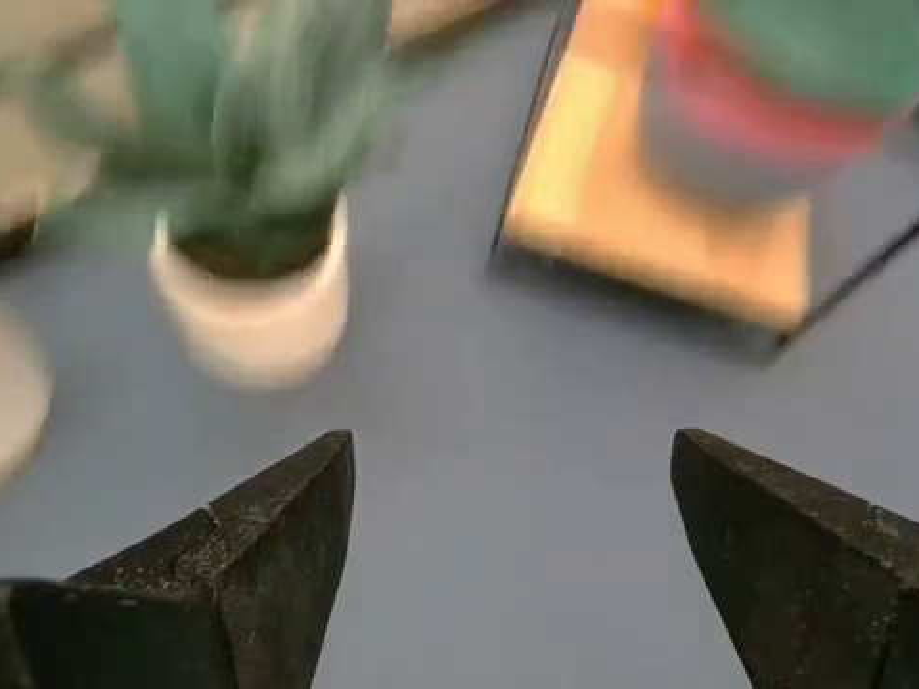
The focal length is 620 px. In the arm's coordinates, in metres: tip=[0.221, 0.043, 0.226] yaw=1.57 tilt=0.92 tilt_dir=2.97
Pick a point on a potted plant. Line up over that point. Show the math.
Potted plant: at (259, 102)
Where the gripper would land: (380, 632)
Error right in the image ≈ -0.076 m
Error up in the image ≈ 0.176 m
Image right, in the arm's axes = (cos(yaw), sin(yaw)) = (cos(1.57), sin(1.57)) = (0.001, 1.000)
Image up, in the arm's axes = (-sin(yaw), cos(yaw)) = (-1.000, 0.001)
Move = error right · image right + error up · image up = -0.076 · (0.001, 1.000) + 0.176 · (-1.000, 0.001) = (-0.176, -0.076) m
Target = tip + move = (0.221, 0.043) + (-0.176, -0.076) = (0.045, -0.033) m
Distance to move = √((-0.176)² + (-0.076)²) = 0.192 m
Lined up before the move (within 0.02 m)? 0.192 ≥ 0.02, so no
